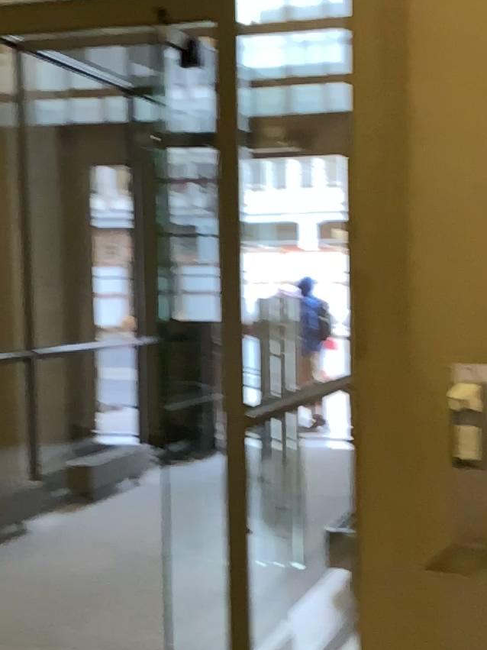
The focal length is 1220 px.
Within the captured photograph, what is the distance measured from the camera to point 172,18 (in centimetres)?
409

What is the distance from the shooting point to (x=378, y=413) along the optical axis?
3.88 m

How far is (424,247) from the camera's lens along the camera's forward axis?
3660mm

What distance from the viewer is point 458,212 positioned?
11.8 feet

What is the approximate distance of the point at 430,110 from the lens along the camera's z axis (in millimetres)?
3633

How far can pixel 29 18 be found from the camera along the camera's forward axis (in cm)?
411

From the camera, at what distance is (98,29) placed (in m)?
4.13

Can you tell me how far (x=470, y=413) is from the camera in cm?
357
